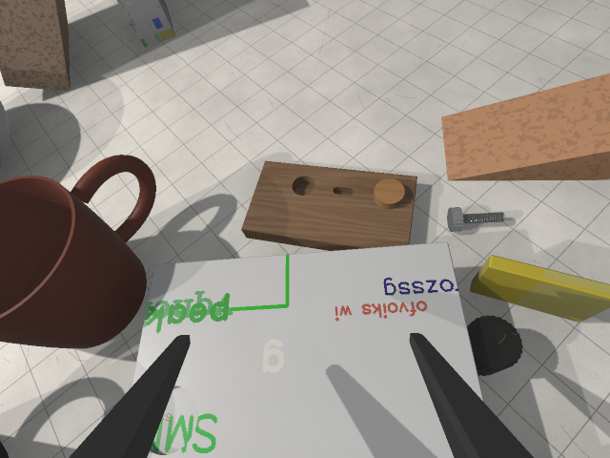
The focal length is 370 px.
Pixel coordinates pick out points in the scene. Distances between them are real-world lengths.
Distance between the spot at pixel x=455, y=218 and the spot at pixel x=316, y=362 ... 4 inches
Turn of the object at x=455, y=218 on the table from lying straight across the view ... 1°
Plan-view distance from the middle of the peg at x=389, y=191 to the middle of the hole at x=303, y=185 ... 2 inches
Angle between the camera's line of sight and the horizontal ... 61°
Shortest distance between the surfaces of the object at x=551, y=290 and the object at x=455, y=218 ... 1 inch
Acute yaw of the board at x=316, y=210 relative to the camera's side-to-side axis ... 13°
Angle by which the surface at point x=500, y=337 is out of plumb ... 90°
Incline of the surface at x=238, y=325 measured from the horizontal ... 0°
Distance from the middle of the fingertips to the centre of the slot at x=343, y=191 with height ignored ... 4 inches
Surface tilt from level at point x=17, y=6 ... 90°
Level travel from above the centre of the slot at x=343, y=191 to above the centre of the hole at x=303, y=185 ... 1 inch
